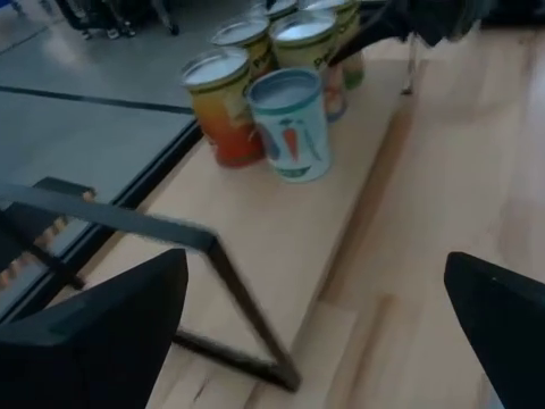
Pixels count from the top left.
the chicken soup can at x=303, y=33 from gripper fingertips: 29.6cm
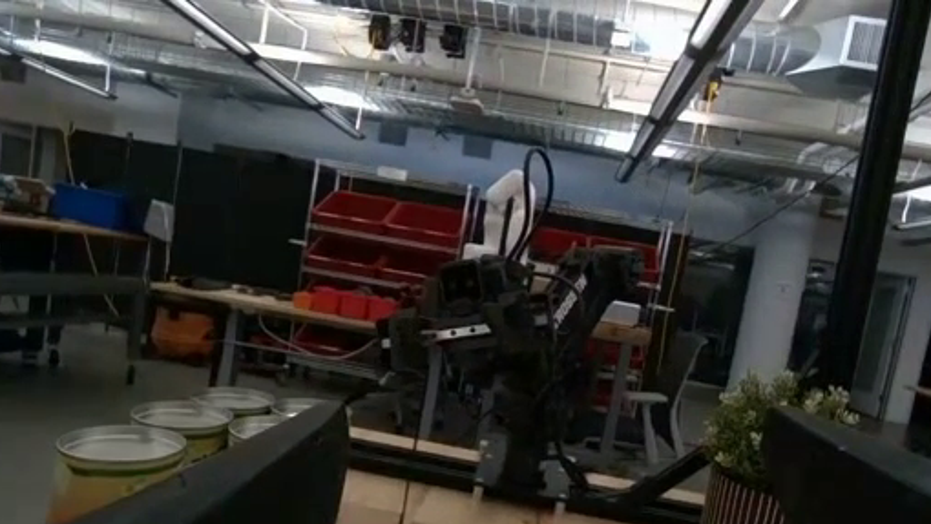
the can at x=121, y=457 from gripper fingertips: 33.1cm
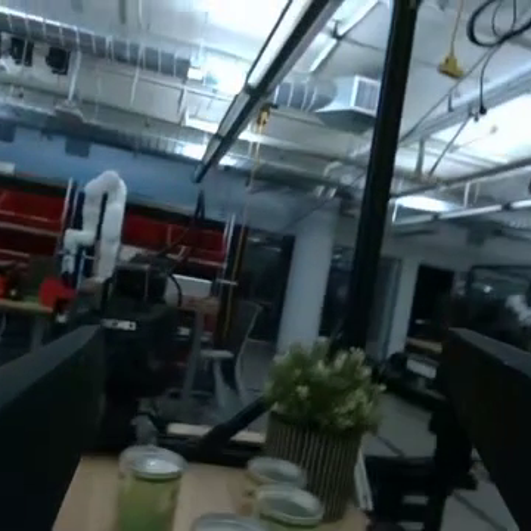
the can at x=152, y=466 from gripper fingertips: 41.2cm
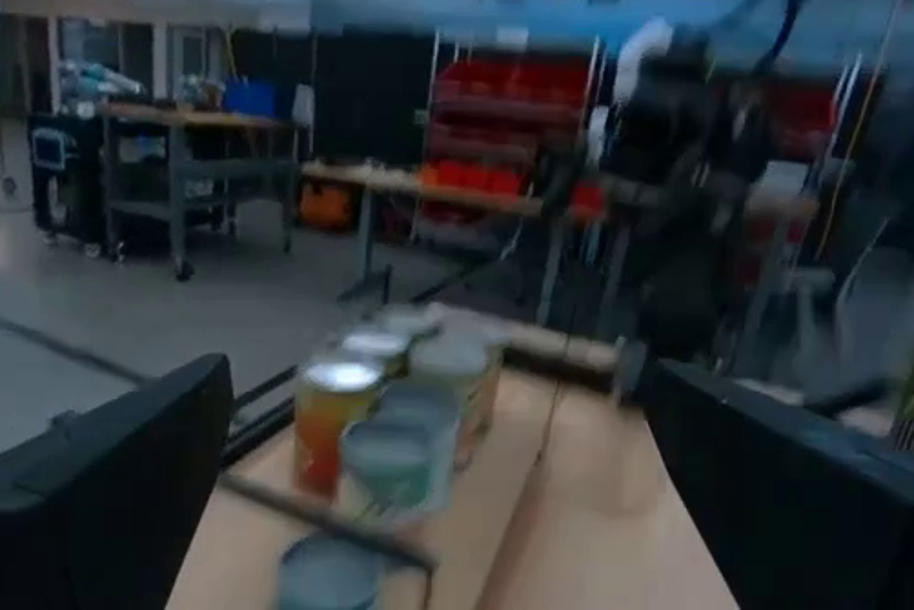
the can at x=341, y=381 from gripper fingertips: 33.6cm
